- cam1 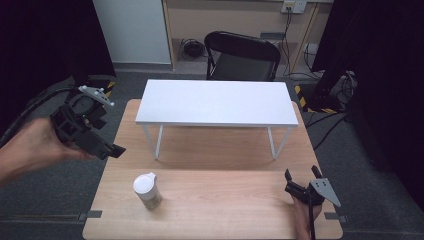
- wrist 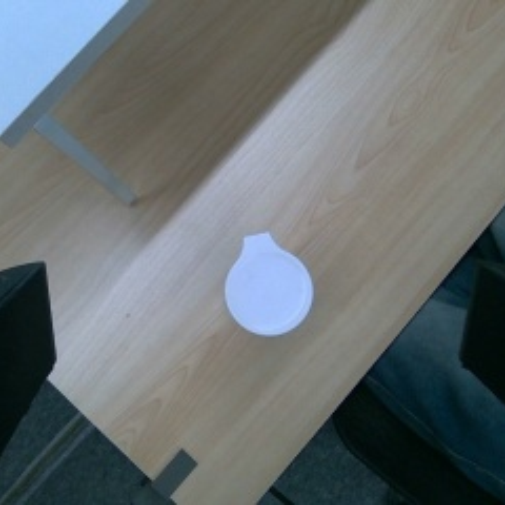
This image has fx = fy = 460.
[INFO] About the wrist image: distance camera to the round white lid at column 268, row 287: 32.8 cm
